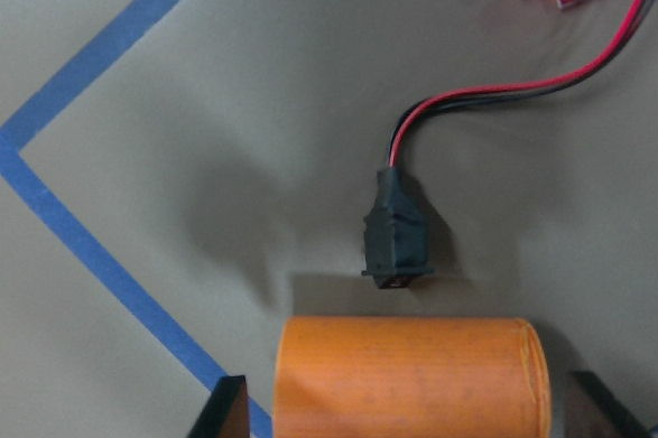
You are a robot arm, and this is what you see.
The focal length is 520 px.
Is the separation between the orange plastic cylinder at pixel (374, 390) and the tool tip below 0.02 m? Yes
